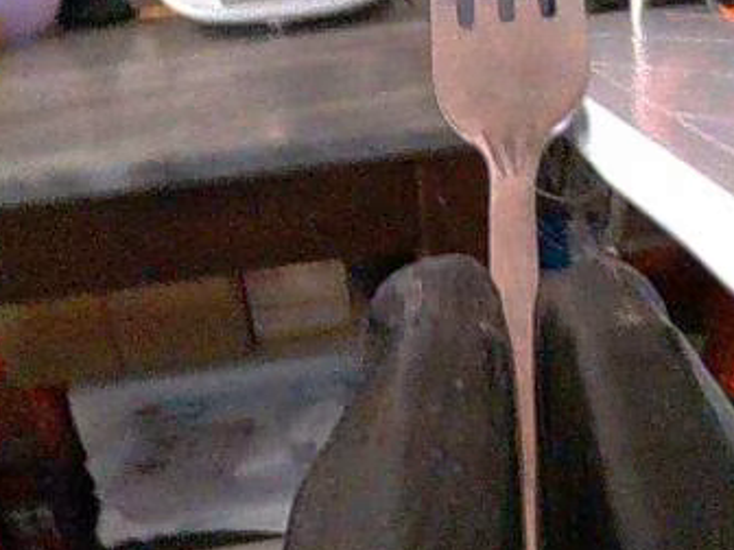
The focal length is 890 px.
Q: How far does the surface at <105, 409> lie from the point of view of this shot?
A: 44.2 in
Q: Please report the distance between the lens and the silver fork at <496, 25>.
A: 4.9 in
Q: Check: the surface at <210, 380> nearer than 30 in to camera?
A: nope
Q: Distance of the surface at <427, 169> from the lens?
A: 22.5 in
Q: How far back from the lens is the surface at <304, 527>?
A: 2.6 in
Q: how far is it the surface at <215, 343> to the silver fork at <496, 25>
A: 40.7 in
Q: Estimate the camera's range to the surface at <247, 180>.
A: 21.7 in
